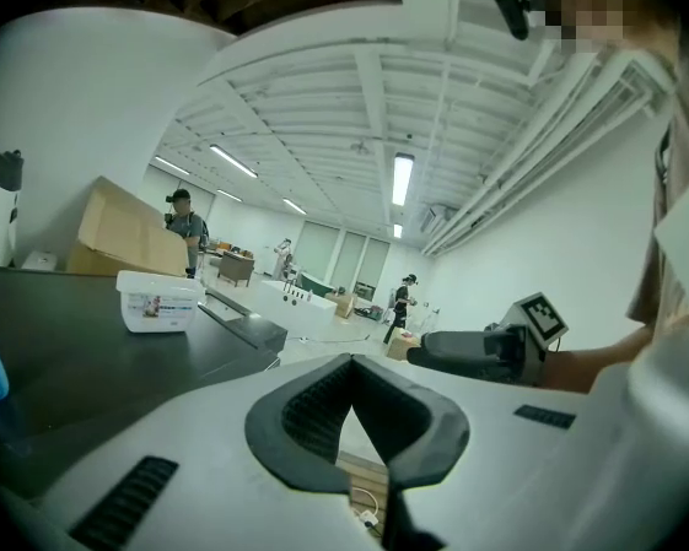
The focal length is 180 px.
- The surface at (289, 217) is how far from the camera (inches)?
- Roughly 184.6 in
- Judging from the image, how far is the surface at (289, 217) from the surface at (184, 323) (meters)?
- Roughly 4.827 m
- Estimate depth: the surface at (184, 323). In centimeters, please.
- Roughly 29.7 cm
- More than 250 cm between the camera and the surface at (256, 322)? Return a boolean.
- False
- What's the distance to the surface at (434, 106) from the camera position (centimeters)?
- Roughly 113.1 cm
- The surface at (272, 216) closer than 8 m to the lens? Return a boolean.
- True
